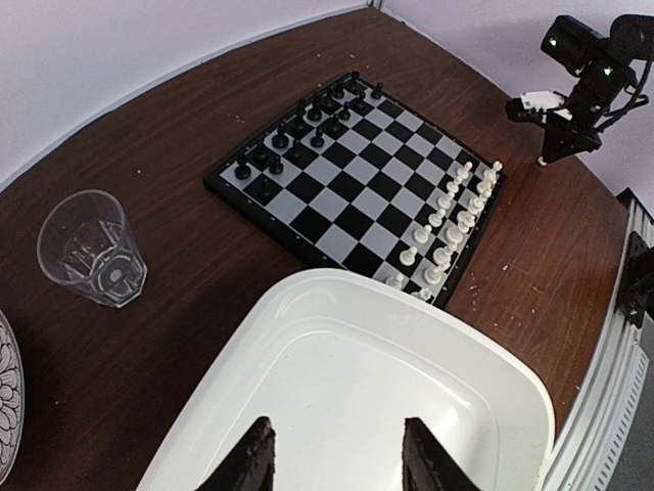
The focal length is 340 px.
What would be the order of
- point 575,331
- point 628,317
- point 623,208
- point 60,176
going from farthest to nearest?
point 623,208, point 628,317, point 575,331, point 60,176

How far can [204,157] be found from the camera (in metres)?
0.371

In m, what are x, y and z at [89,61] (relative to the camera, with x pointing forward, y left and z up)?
(0.316, 0.318, 0.250)

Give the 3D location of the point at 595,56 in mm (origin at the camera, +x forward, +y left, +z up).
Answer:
(312, -343, 263)

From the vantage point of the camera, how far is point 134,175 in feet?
1.128

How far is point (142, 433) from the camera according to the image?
24.1 centimetres

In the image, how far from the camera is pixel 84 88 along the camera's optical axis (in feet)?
1.103

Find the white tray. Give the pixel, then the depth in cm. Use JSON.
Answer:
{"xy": [492, 358], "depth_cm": 25.5}

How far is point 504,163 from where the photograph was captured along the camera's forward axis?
46.8 cm

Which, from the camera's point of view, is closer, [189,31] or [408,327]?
[408,327]

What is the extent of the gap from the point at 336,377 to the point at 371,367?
0.033 meters

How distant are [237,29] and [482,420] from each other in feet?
2.116

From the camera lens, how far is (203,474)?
9.13 inches

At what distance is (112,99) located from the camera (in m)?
0.385

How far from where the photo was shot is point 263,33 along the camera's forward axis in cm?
50.7

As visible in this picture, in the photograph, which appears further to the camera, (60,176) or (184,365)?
(60,176)

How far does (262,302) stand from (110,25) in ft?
1.327

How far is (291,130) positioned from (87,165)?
0.261 m
